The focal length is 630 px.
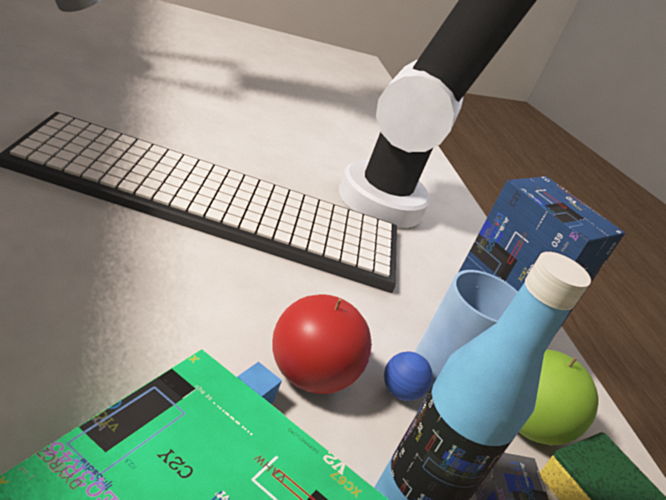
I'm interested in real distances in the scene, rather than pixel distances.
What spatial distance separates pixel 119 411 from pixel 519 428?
244mm

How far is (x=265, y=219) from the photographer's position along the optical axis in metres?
0.70

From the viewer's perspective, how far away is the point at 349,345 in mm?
496

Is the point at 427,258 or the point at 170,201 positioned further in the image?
the point at 427,258

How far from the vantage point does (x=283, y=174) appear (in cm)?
83.1

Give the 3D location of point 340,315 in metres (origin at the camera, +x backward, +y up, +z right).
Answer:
(-0.505, -0.052, 0.006)

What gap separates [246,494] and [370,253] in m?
0.38

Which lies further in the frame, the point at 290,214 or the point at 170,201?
the point at 290,214

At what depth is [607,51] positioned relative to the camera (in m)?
3.83

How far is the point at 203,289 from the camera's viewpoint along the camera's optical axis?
59.7 cm

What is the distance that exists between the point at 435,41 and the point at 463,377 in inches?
18.03

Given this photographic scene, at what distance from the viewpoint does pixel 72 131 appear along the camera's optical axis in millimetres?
720

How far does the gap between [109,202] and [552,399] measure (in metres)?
0.47

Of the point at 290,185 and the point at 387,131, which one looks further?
the point at 290,185

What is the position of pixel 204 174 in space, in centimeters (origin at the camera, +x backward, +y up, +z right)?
(-73.4, 8.7, -14.9)

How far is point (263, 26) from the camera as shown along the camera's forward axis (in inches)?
126.24

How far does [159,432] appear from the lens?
0.38m
